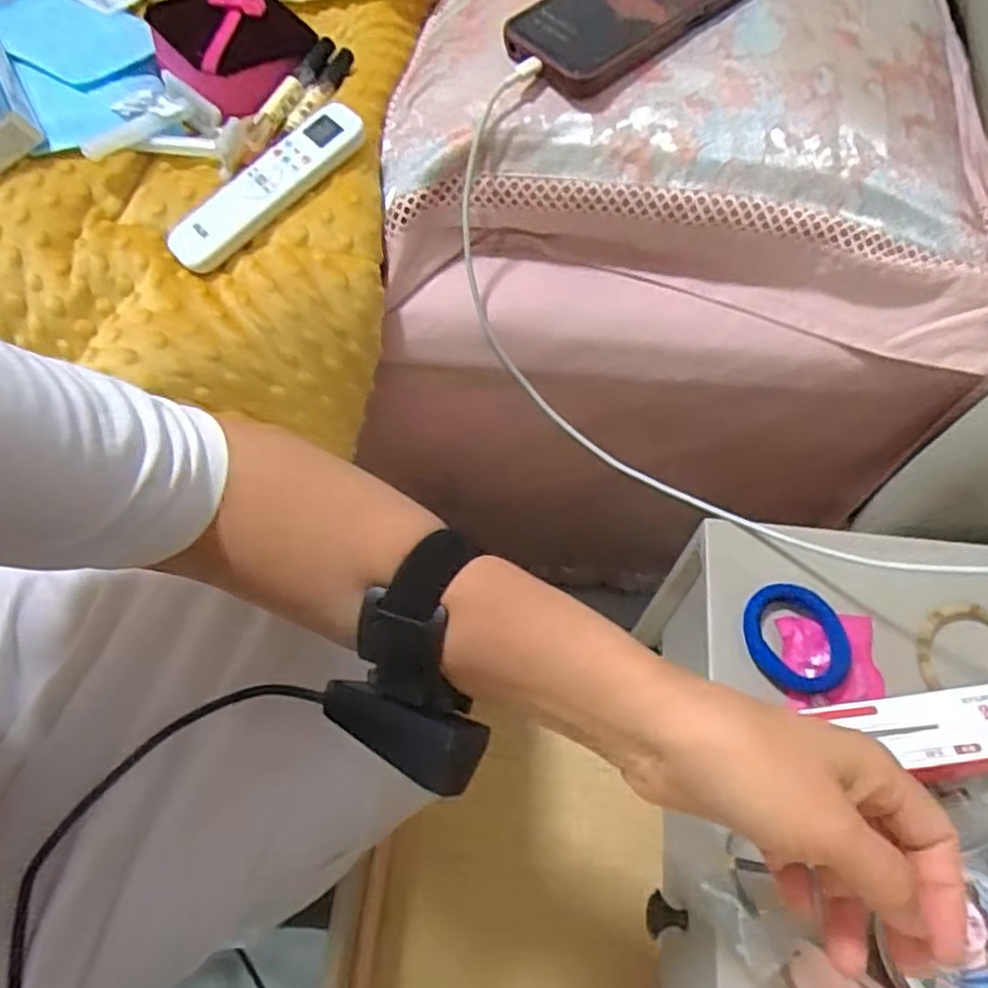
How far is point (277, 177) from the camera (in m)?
0.458
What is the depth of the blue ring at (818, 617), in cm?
40.5
